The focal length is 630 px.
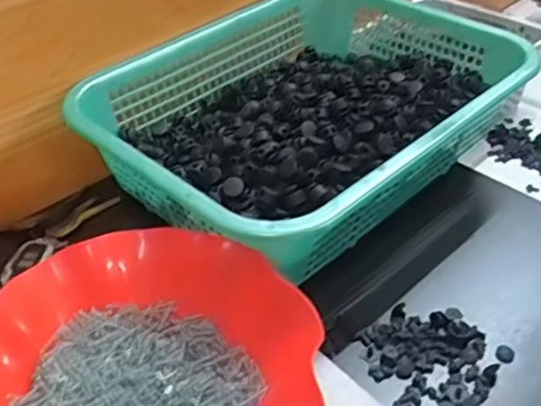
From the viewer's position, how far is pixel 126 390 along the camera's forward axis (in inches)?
16.11

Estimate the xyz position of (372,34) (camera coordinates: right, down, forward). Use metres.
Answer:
(0.121, -0.200, 0.748)

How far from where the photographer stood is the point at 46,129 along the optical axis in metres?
0.595

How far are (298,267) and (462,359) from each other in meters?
0.136

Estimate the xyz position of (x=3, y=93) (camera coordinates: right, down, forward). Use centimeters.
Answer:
(-24.5, -10.0, 56.3)

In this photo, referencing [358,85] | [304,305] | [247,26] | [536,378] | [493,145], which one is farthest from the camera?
[493,145]

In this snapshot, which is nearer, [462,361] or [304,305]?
[304,305]

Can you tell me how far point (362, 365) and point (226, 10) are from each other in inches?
16.38

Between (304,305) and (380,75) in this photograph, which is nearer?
(304,305)

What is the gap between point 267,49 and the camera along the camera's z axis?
28.98 inches

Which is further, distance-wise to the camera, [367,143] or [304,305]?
[367,143]

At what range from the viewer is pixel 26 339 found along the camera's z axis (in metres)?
0.433

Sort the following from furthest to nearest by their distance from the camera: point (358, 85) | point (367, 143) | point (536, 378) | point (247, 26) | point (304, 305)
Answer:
1. point (247, 26)
2. point (358, 85)
3. point (367, 143)
4. point (536, 378)
5. point (304, 305)

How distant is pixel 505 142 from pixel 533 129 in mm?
57

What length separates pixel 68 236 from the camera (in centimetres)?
57.9

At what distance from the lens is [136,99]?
2.069 ft

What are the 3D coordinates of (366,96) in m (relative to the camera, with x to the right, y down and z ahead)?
(0.090, -0.101, 0.597)

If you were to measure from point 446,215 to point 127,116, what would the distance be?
35.0cm

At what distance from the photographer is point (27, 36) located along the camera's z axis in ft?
1.840

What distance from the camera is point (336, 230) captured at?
1.626 feet

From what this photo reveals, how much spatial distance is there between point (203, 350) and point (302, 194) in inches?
5.46

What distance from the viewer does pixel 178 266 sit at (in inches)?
18.23

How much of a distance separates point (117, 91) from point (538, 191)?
530mm
